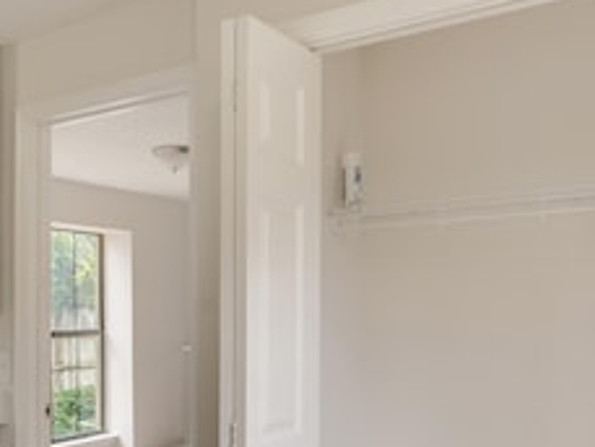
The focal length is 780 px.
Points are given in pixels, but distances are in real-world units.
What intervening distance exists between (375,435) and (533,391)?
61cm

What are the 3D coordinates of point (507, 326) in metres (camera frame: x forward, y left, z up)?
(2.89, -0.73, -0.38)

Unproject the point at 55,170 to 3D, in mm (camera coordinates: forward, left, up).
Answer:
(5623, 1803, 393)

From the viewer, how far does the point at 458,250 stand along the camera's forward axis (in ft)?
9.83

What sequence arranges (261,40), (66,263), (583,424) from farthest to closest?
(66,263) → (583,424) → (261,40)

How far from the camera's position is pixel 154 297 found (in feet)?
22.4

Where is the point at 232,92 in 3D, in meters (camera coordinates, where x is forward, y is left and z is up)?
(1.95, 0.17, 0.32)

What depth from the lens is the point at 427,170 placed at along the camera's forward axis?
3061mm

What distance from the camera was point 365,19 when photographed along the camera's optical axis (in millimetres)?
2164

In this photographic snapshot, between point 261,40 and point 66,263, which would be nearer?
point 261,40

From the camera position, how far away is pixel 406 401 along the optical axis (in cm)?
301

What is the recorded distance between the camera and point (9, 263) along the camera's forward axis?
300cm

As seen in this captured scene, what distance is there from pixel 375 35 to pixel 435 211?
969 millimetres

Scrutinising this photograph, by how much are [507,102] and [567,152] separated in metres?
0.28

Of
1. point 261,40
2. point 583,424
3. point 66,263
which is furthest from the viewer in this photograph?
point 66,263

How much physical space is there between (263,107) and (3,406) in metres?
1.76

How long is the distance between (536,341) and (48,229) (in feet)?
6.25

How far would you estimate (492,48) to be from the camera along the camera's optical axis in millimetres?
3017

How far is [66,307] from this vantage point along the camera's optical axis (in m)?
6.34

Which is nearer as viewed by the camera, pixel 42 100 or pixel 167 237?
pixel 42 100

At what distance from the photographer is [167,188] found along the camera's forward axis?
6.62 m

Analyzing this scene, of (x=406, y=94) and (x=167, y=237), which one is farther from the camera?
(x=167, y=237)

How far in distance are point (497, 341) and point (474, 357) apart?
0.33ft
